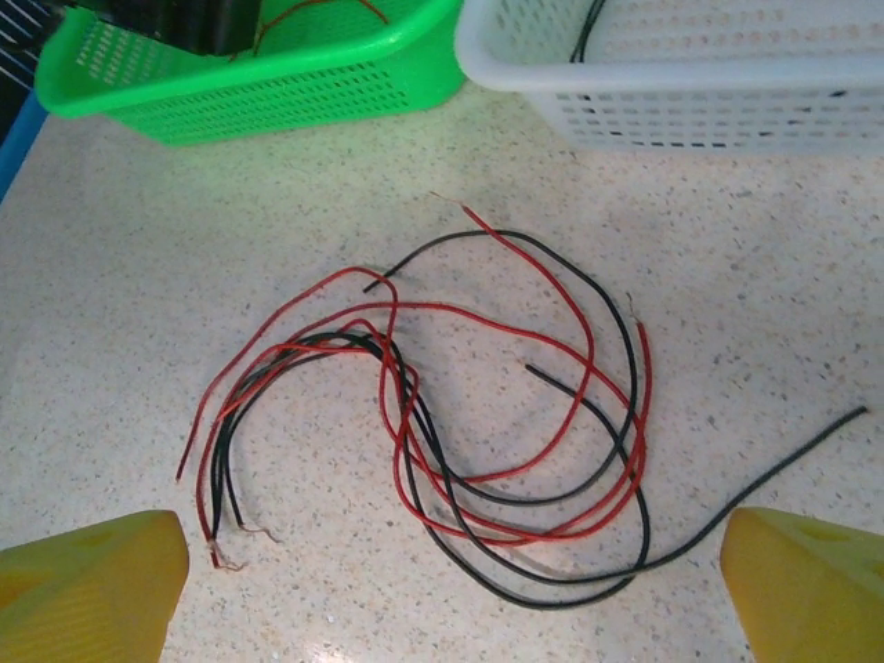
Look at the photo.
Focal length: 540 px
Where would you grab the white basket at pixel [781, 76], its left or right side, to pull it out toward the nearest side edge of the image? Right.
Which way should the wrist camera pan, left or right, to bring the white basket at pixel [781, 76] to the middle of the image? Right.
